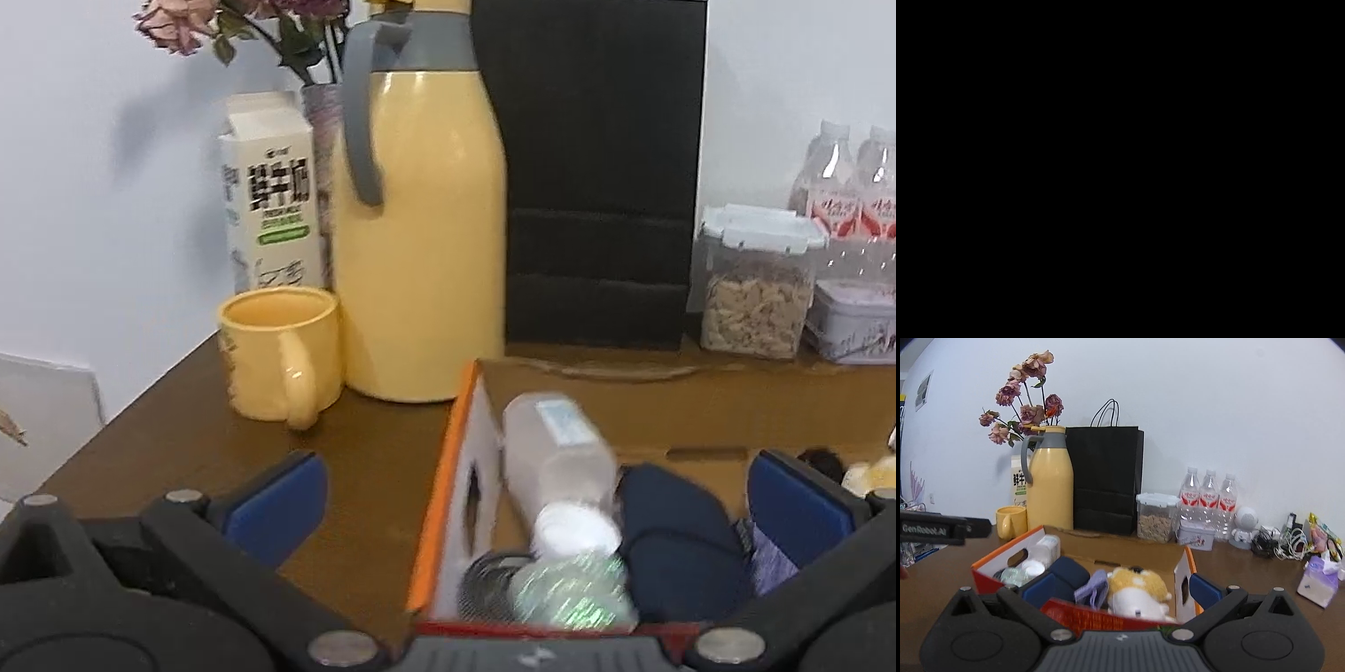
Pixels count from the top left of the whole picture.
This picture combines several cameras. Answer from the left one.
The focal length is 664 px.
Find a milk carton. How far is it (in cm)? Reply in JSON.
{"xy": [270, 196], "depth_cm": 54.5}
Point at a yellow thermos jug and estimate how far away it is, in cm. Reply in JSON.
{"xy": [420, 232], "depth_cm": 46.7}
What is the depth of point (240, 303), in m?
0.492
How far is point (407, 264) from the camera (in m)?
0.473
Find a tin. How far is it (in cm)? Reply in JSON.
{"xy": [867, 321], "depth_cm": 58.7}
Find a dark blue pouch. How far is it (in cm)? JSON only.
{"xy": [677, 534], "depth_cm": 29.3}
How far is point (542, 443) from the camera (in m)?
0.332
